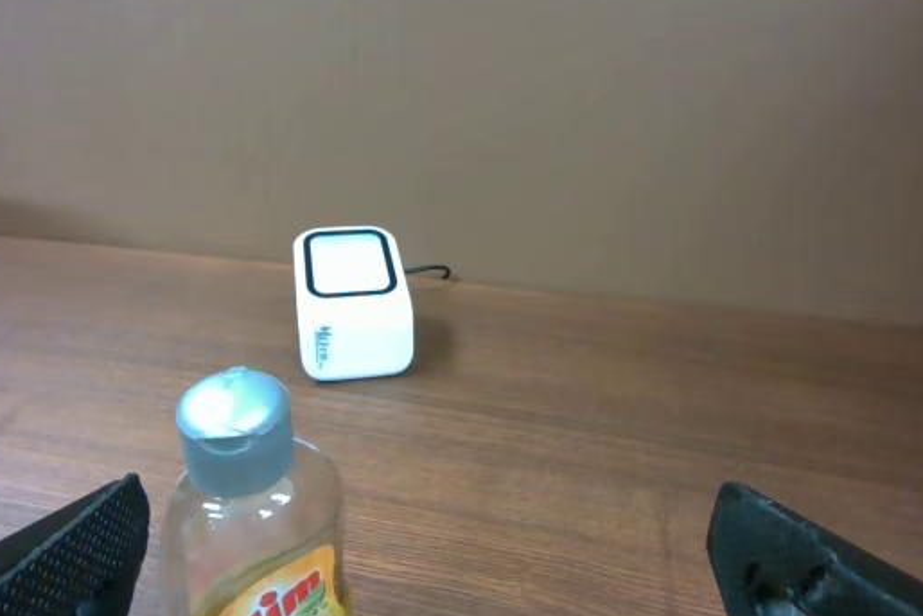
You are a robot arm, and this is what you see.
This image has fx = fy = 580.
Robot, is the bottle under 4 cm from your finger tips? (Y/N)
N
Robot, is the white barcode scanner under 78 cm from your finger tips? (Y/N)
Y
